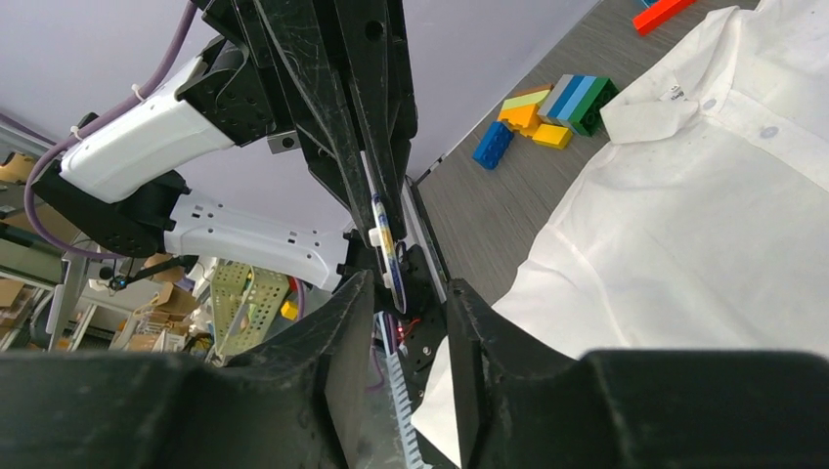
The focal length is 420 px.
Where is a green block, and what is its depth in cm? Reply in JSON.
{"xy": [586, 117], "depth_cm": 50.8}
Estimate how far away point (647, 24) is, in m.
0.518
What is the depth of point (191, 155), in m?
0.350
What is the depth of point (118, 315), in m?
3.657
